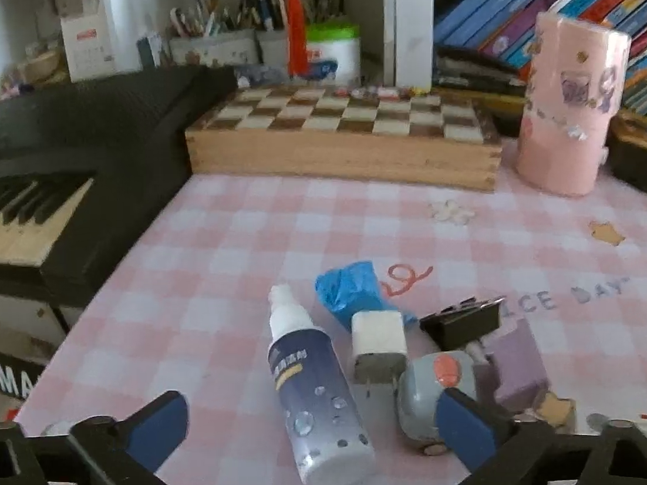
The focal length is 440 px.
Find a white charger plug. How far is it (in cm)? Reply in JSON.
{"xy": [376, 346], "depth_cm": 20.7}
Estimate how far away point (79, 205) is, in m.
0.34
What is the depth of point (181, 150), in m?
0.40
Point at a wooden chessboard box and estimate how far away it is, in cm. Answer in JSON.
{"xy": [343, 137], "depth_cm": 35.3}
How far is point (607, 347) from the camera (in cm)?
22.4
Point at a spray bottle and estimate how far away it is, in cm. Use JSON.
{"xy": [316, 401], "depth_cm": 17.9}
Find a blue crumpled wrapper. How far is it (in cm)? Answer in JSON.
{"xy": [353, 290], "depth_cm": 22.5}
